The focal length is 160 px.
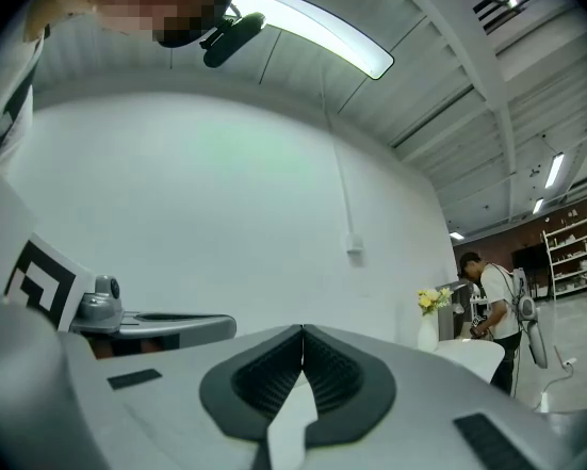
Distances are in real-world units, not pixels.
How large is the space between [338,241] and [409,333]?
80.3 cm

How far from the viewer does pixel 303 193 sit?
0.760 meters

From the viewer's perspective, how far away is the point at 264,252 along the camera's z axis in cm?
59.5

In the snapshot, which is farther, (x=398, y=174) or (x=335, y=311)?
(x=398, y=174)

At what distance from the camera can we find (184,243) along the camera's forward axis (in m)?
0.488

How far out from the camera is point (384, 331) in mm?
707

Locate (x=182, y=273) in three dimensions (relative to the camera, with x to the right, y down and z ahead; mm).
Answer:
(-359, 120, 458)

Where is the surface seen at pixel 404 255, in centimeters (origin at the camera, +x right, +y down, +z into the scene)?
(76.9, 13.6, 97.4)

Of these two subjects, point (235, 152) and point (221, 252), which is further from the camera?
point (235, 152)

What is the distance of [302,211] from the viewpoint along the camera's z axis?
72.2 cm

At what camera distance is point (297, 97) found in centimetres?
106.3

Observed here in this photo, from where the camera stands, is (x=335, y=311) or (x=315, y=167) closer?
(x=335, y=311)

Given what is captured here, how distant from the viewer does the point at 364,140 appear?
4.140 feet

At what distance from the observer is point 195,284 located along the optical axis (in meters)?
0.465

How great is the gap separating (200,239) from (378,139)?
6.001 feet

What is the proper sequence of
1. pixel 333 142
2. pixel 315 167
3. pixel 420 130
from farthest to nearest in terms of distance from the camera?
1. pixel 420 130
2. pixel 333 142
3. pixel 315 167

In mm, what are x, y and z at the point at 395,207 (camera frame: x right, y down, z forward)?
(789, -222, 1110)

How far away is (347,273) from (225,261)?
536mm

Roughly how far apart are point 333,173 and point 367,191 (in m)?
0.275

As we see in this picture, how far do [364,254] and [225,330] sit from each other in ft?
2.659

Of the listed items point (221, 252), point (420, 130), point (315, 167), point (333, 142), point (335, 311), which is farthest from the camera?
point (420, 130)

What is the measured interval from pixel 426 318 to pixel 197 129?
4.690ft

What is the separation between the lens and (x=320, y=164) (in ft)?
2.885
